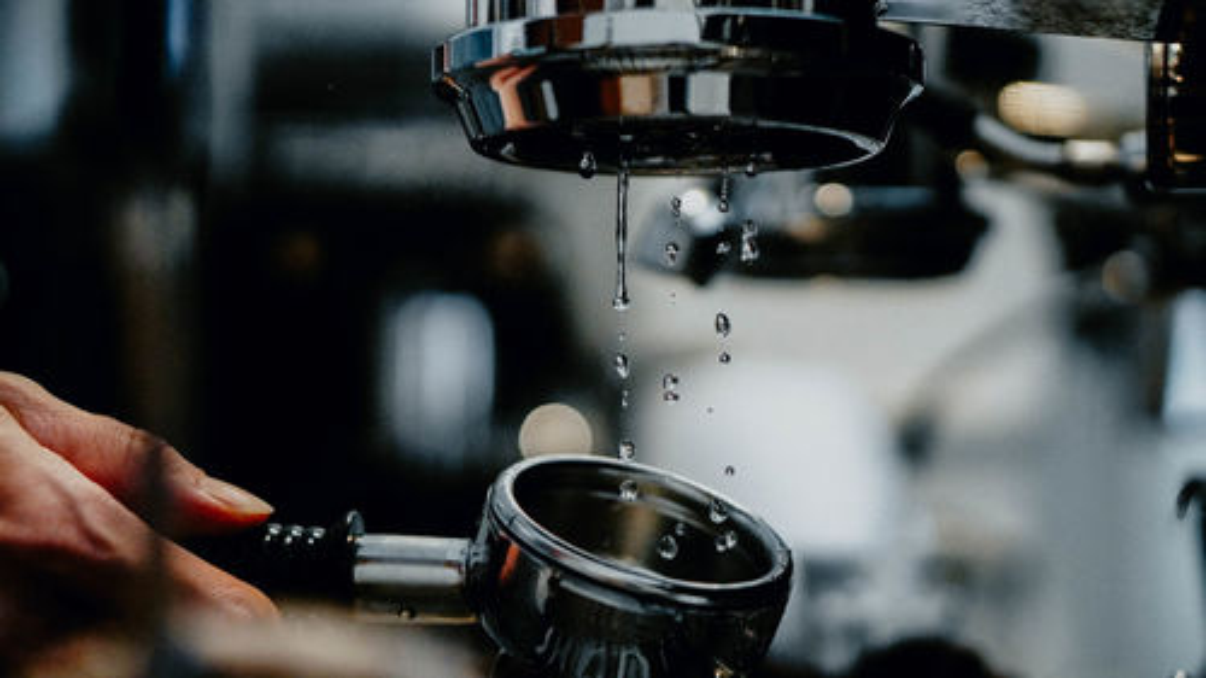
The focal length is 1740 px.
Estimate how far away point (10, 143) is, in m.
0.499
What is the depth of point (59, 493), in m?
0.439
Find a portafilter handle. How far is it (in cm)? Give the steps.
Location: (350, 568)
Edges: (186, 544), (464, 585)
Size in pixels = √((464 − 186)² + (585 − 544)²) = 281 px
Physical size ≈ 6.5 cm
Depth = focal length × physical size / size in pixels = 1740 × 6.5 / 281 = 40.2 cm
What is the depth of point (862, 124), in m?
0.353
